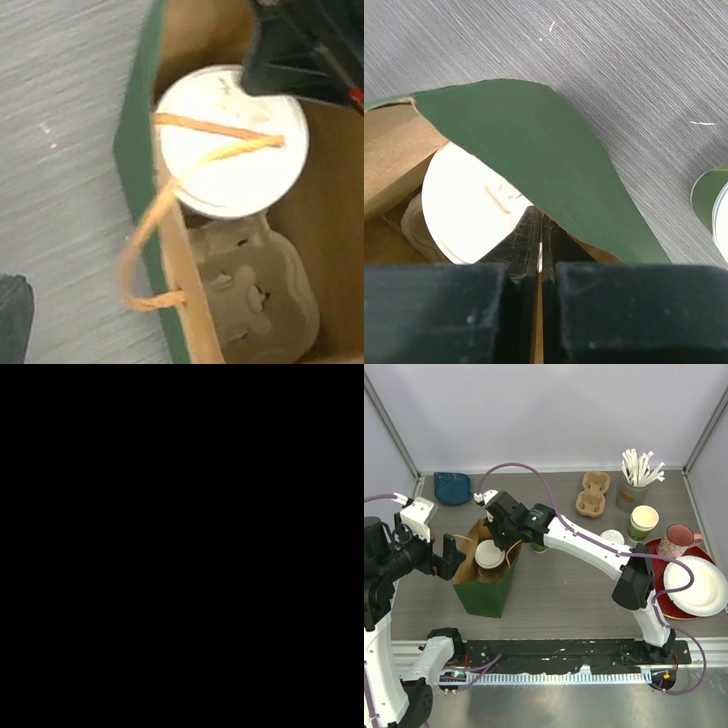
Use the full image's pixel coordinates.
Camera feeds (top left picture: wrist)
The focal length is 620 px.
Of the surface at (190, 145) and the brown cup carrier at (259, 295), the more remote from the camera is the brown cup carrier at (259, 295).
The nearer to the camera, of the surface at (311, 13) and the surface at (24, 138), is the surface at (311, 13).
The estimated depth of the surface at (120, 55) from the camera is 55.3 centimeters.
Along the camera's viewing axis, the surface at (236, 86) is 34.6 centimeters out.
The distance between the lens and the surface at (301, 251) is 47.1 centimeters.
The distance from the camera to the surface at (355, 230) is 38.0 centimeters.
